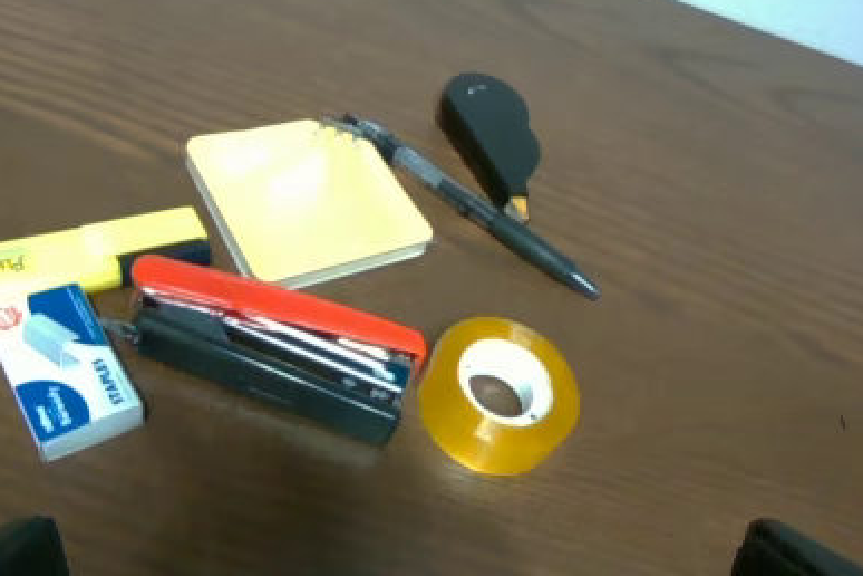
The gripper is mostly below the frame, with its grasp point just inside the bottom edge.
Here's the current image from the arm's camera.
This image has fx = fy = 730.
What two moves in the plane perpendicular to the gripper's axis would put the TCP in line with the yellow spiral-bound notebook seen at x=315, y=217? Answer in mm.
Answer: Left 31 millimetres, down 27 millimetres.
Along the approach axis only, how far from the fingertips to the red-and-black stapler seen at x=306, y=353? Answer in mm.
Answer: 139 millimetres.
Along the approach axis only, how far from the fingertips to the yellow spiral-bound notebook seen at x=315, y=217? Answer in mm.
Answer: 206 millimetres.
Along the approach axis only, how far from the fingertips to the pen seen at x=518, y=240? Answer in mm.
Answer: 231 millimetres.
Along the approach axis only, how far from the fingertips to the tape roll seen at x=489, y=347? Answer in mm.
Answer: 159 millimetres.
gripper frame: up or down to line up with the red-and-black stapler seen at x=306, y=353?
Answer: Down.
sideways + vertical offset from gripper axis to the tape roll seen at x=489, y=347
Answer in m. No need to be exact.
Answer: Right 0.04 metres, down 0.06 metres.
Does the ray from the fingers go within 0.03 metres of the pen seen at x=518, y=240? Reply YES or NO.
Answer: NO.
